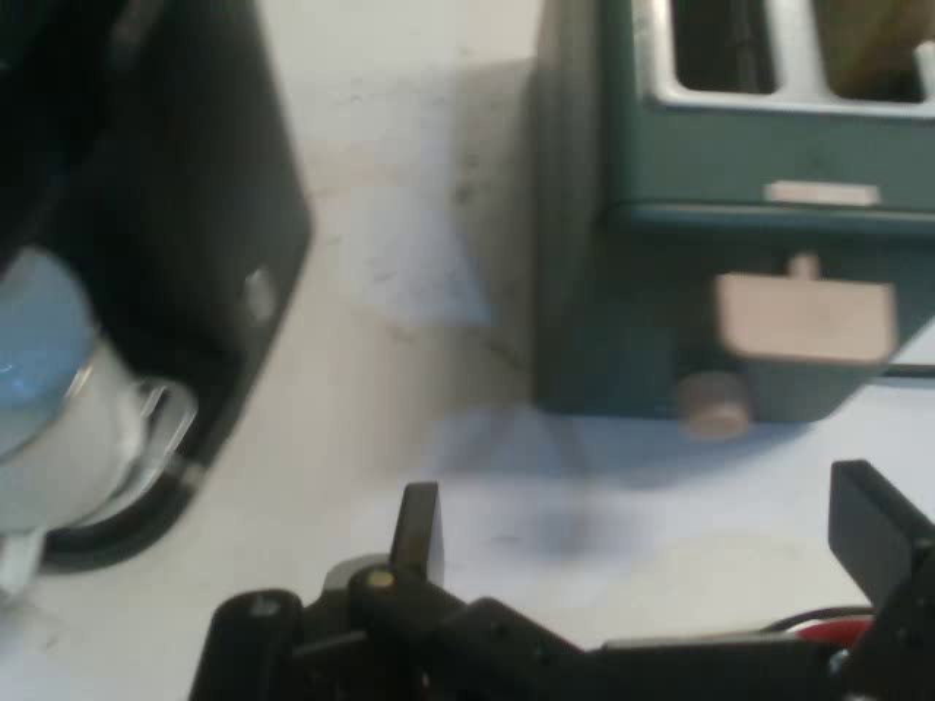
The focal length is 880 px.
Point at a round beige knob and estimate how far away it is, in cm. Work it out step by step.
Position in the image: (712, 397)
Endpoints: (680, 410), (748, 402)
Apparent size = √((748 - 680)² + (410 - 402)²) = 68 px
Physical size ≈ 2.6 cm
Depth = focal length · physical size / apparent size = 880 · 2.6 / 68 = 33.6 cm
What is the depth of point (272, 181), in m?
0.35
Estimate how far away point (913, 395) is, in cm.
41.2
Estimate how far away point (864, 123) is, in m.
0.28
